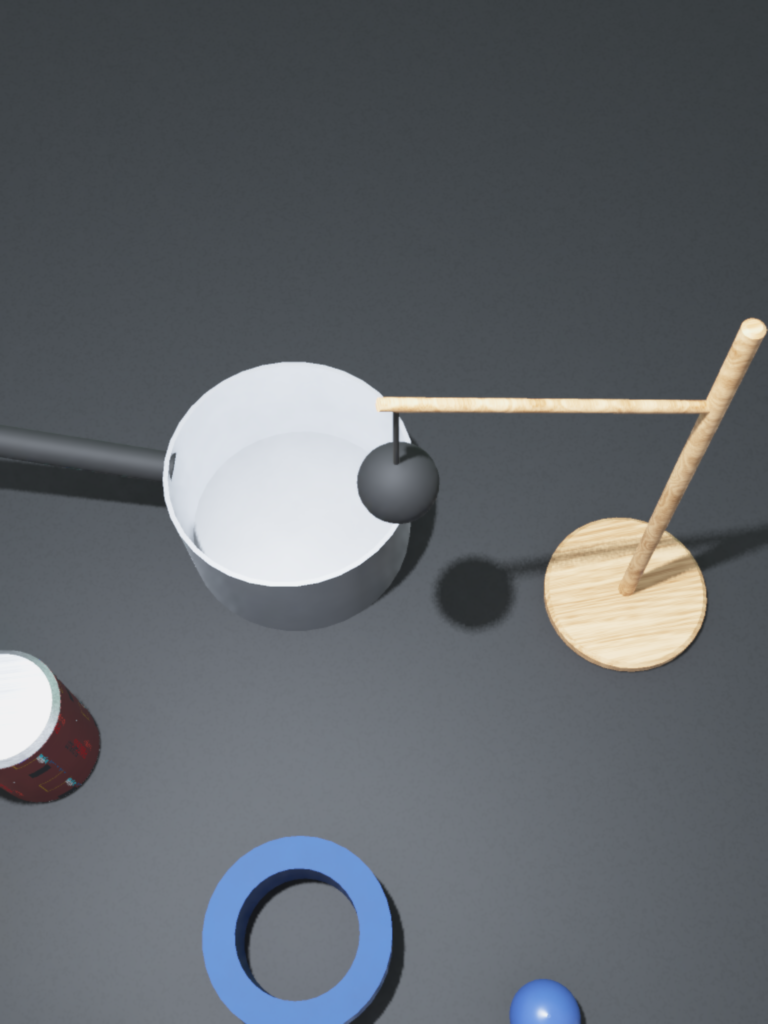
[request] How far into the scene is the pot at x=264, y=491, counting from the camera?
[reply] 87 centimetres.
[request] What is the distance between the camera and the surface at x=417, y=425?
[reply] 90 centimetres.
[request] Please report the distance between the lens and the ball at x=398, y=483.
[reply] 57 centimetres.
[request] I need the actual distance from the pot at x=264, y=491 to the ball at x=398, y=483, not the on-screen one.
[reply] 32 centimetres.
